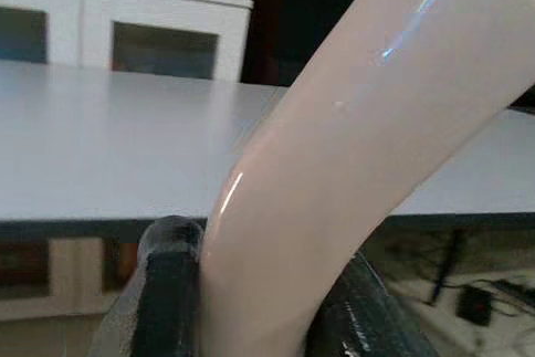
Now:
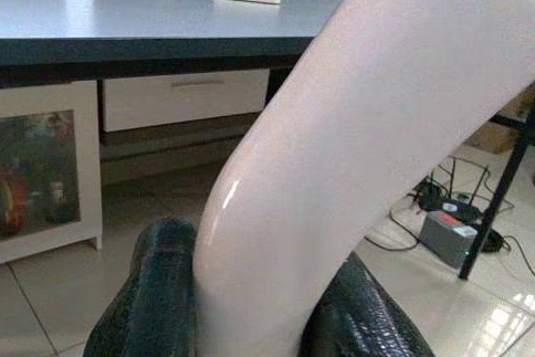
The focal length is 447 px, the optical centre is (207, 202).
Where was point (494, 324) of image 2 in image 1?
out of view
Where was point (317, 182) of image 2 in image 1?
moved
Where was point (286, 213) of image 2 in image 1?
moved
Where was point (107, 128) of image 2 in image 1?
hidden
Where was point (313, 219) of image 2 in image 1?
moved
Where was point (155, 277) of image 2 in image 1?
on the gripper
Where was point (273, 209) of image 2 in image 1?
moved
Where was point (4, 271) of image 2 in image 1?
hidden
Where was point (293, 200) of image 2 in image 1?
moved
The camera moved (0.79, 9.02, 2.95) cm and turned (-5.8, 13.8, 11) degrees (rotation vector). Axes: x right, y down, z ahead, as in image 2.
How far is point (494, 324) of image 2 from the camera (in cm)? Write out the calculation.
Same point in image 1: out of view, so can't triangulate
Estimated depth ~ 97.8 cm
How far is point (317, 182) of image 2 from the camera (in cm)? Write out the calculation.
Same point in image 1: it moved, so can't triangulate
Estimated depth ~ 6.0 cm
